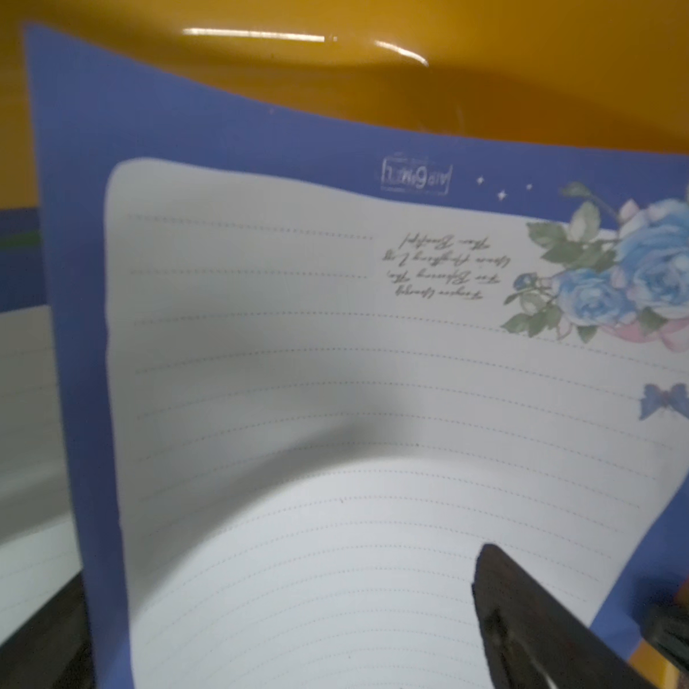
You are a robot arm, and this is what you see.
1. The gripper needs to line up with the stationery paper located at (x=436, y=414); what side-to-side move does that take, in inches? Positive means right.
+1.7
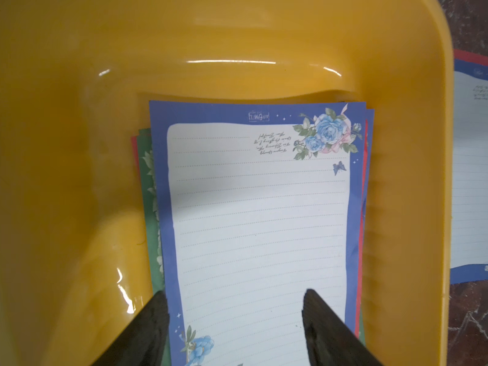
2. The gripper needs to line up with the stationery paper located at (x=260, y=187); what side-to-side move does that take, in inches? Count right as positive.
+0.8
